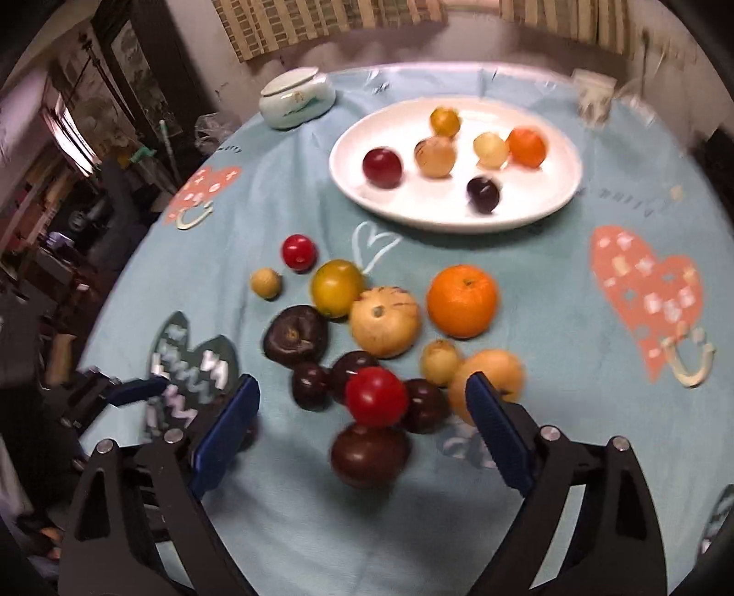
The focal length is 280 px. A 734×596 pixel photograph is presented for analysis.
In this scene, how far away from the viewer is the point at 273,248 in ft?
0.84

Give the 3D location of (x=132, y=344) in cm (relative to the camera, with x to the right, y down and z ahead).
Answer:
(-27.4, 5.4, 24.8)

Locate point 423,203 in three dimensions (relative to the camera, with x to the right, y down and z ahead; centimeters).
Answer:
(5.2, -8.3, 23.2)

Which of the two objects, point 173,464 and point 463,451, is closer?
point 173,464

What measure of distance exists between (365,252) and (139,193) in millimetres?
3081

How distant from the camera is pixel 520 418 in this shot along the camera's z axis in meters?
0.08

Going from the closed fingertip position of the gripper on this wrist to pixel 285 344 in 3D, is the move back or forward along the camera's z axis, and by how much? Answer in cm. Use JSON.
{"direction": "forward", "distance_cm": 5.3}

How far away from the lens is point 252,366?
7.87 inches

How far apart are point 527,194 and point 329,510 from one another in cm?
29.2

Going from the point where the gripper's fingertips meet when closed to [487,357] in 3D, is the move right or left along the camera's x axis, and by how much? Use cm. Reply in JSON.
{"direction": "right", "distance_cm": 6.3}

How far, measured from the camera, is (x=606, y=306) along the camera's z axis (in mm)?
151

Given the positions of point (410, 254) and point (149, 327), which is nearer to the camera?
point (410, 254)

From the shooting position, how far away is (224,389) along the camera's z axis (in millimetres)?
192

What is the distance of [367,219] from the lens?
24.0 centimetres

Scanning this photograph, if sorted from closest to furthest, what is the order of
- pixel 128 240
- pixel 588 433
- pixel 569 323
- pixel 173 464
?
pixel 173 464 < pixel 588 433 < pixel 569 323 < pixel 128 240

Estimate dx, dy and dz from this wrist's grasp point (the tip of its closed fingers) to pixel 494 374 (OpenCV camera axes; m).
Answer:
(0.065, 0.002, 0.000)

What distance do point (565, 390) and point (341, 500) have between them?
156 mm

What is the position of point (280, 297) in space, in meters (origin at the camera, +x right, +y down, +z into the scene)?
(-0.069, -0.001, 0.227)

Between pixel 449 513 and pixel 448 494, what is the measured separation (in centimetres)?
1.2

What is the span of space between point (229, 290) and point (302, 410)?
0.440 ft

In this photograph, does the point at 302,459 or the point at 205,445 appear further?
the point at 302,459

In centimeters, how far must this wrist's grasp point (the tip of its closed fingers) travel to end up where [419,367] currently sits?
5.5

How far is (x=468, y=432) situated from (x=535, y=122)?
32.9cm

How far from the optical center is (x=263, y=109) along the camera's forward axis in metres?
0.38

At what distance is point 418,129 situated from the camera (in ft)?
0.98

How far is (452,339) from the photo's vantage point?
0.17 metres

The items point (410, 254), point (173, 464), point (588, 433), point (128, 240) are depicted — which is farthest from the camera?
point (128, 240)
